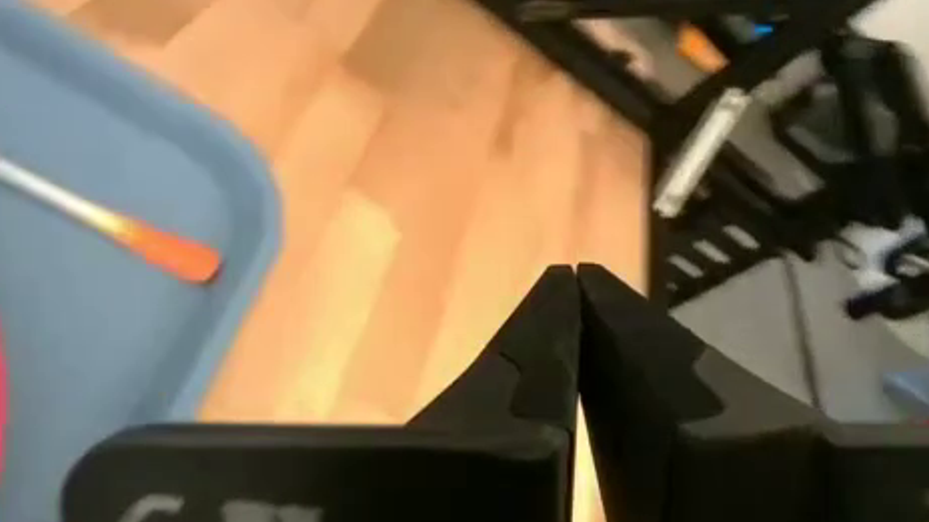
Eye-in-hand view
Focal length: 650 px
| TCP correction for the tray at <119, 335> | left by 7 inches; down by 4 inches |
| the tray at <119, 335> offset from the fingertips along pointing direction | 6 inches |
